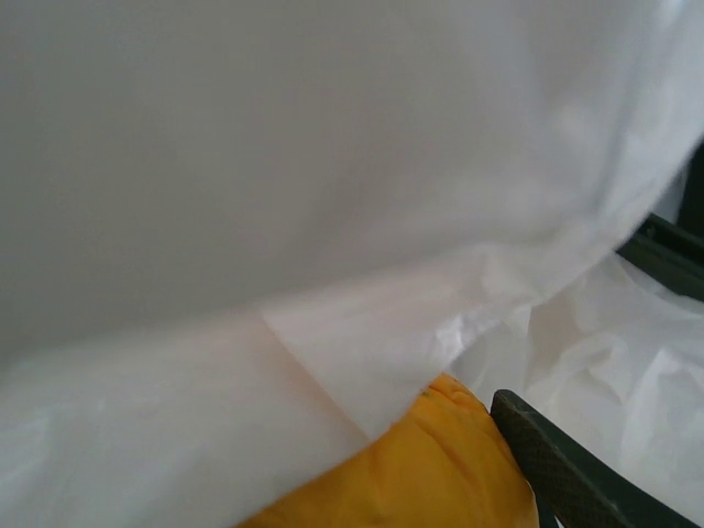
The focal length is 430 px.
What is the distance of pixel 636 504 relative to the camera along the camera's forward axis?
5.4cm

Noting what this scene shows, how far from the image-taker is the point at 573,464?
6.2 centimetres

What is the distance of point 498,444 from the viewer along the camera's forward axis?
0.080 metres

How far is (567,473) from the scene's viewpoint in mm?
61

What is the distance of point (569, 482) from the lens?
60 mm

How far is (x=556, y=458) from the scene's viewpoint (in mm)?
65

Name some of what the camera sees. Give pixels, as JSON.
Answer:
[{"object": "yellow-orange fruit", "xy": [417, 473]}]

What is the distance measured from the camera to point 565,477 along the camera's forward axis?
0.061 meters
